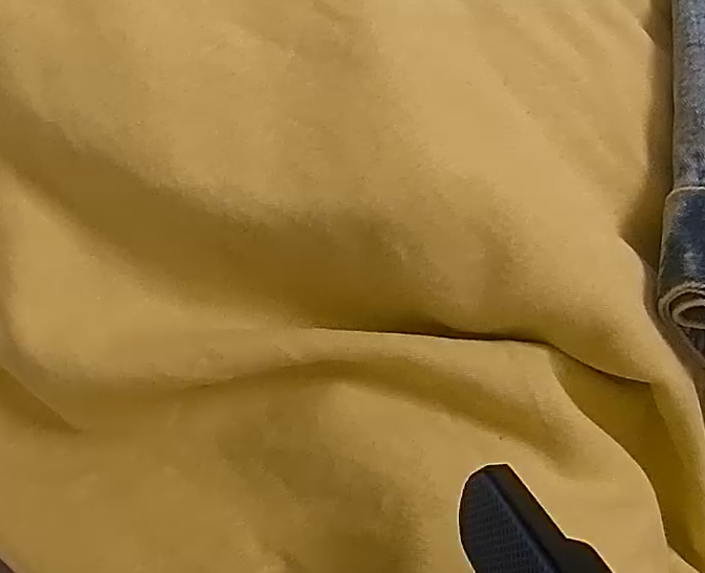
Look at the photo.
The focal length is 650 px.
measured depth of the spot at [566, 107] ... 20 cm
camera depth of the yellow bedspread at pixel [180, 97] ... 17 cm
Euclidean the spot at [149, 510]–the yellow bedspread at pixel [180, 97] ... 11 cm
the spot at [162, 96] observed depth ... 17 cm
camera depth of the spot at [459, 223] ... 17 cm
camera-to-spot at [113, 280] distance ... 18 cm
